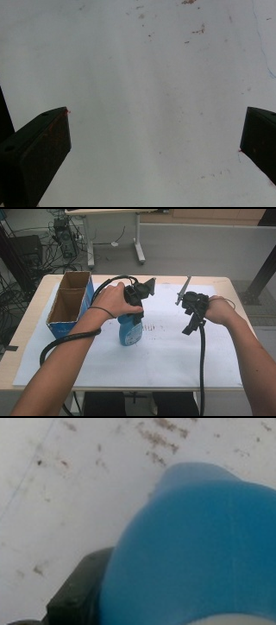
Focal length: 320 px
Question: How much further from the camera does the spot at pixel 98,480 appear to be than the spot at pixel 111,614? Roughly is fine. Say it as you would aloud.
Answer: six inches

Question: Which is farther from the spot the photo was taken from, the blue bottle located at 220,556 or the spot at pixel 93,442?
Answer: the spot at pixel 93,442

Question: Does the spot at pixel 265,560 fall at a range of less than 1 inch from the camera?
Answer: no

